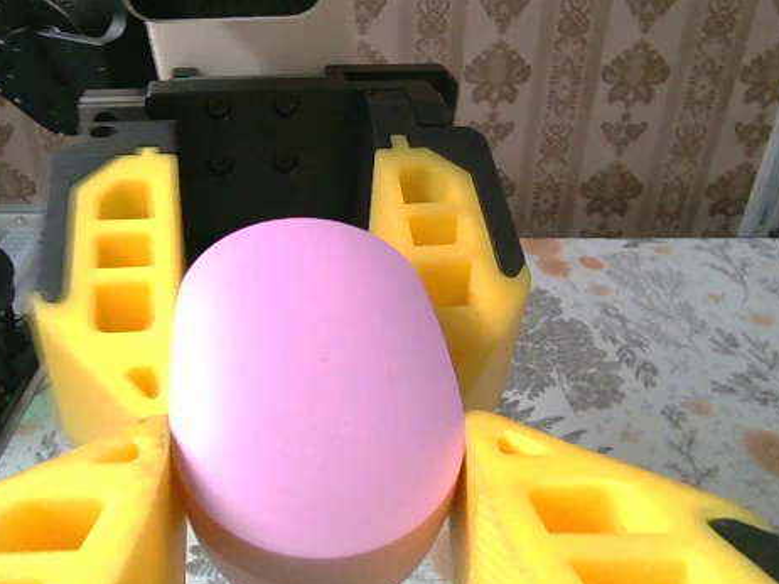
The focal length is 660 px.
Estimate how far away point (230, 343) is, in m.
0.09
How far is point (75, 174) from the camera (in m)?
0.14
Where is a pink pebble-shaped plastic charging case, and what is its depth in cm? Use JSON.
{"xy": [316, 416], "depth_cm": 8.4}
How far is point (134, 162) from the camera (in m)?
0.14
